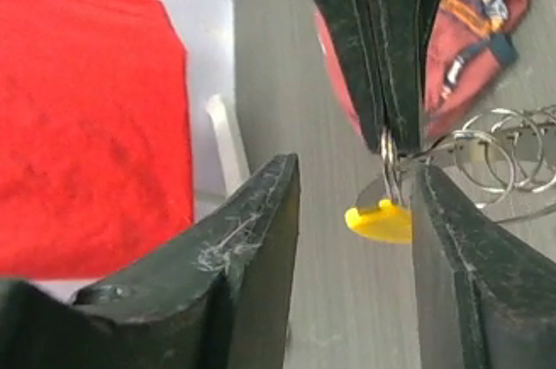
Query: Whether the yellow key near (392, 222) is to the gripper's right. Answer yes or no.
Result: yes
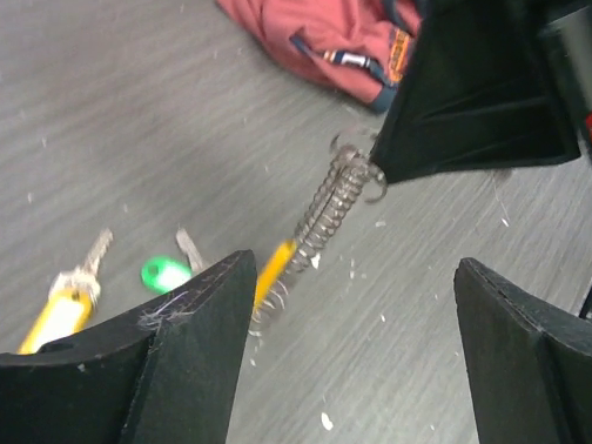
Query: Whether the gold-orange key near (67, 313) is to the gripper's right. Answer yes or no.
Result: no
